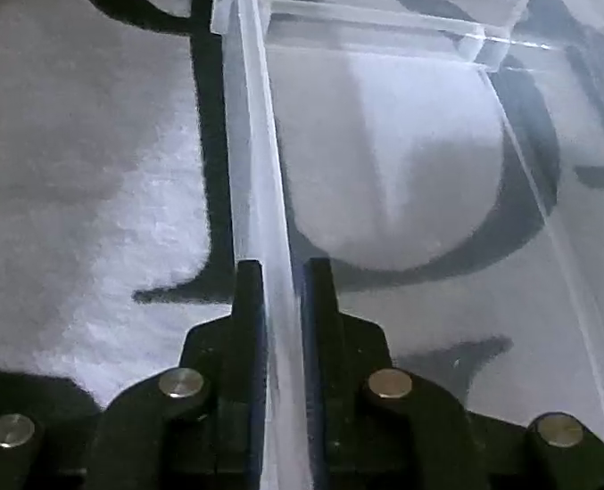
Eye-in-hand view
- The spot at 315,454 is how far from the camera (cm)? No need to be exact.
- About 8 centimetres from the camera.
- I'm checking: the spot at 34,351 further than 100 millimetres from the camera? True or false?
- True
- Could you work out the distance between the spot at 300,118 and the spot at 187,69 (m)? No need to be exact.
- Straight line: 0.06 metres.
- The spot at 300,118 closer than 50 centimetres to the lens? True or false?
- True
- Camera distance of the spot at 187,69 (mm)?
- Maybe 231 millimetres.
